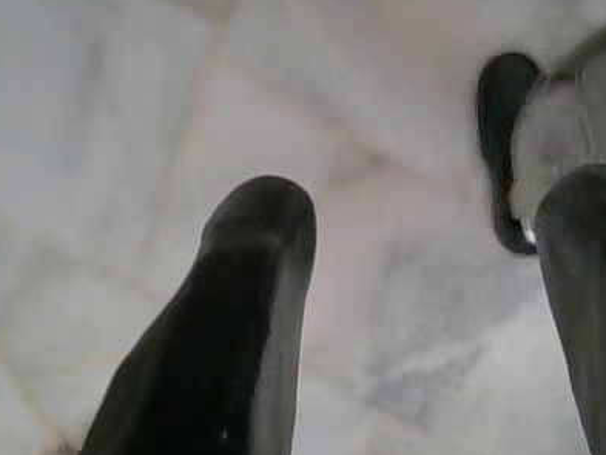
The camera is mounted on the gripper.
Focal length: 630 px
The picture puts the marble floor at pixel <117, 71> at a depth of 60.3 centimetres.
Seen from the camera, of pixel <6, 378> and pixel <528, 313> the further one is pixel <6, 378>.
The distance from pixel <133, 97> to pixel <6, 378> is 33.0 centimetres.
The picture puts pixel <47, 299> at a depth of 67.8 centimetres.
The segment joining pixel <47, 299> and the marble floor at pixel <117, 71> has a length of 24.6 centimetres.
